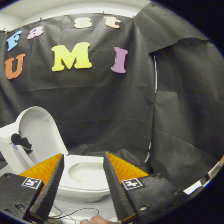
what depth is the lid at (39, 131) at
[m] 0.465 metres
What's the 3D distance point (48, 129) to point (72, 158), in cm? 26.7 centimetres
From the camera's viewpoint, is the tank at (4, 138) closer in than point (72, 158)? yes
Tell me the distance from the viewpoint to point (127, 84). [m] 1.022 metres
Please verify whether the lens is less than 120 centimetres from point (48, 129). yes
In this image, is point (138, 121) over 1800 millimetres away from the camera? no
